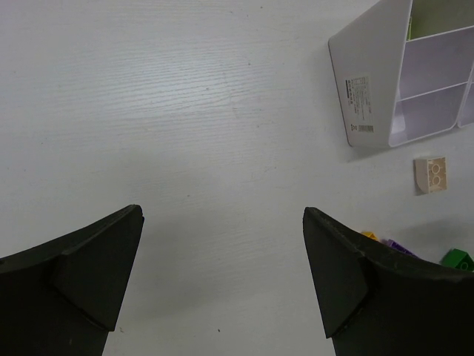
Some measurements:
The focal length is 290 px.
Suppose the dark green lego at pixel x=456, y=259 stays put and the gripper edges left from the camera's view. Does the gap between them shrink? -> no
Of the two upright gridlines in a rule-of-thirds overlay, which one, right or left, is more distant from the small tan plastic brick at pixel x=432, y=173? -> left
